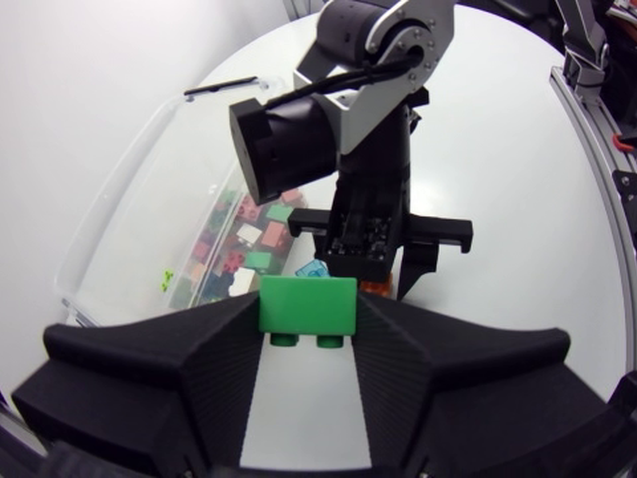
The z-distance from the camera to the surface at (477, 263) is thirty centimetres.
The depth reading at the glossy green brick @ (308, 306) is ten centimetres.
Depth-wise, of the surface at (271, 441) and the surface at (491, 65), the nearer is the surface at (271, 441).
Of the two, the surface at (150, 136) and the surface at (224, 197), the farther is the surface at (150, 136).
